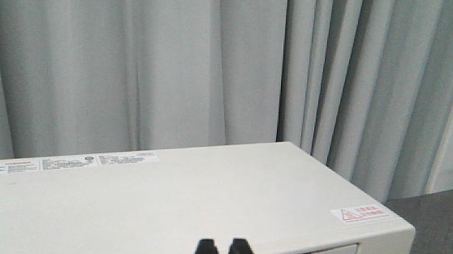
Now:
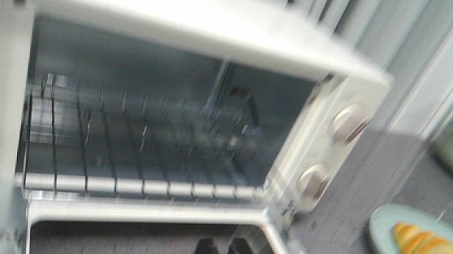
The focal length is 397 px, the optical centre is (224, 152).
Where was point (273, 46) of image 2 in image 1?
[264, 244]
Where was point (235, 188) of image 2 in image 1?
out of view
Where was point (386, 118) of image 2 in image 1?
[421, 182]
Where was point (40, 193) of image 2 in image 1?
out of view
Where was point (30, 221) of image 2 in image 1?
out of view
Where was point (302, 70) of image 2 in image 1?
[306, 253]
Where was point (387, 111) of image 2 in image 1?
[420, 175]
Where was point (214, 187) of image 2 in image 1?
out of view
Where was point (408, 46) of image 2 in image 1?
[420, 109]
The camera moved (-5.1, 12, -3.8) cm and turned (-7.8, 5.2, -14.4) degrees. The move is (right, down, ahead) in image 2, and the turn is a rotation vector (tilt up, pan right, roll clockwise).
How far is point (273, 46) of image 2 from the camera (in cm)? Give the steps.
In image 1: (264, 244)
Lens distortion: small
Without the rotation = (264, 244) rotated by (7.8, -5.2, 14.4) degrees = (211, 191)
Disparity in y = 191 − 46 = 145 px
Pixels from centre = 191 − 152 = 39 px
Depth = (focal length × move down − pixels from centre × move ahead) ÷ disparity = (397 × 12 − 39 × (-3.8)) ÷ 145 = (4764 − (-148.2)) ÷ 145 = 4912.2 ÷ 145 = 33.9 cm
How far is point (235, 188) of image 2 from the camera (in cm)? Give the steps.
In image 1: out of view, so can't triangulate
Depth ≈ 43.8 cm
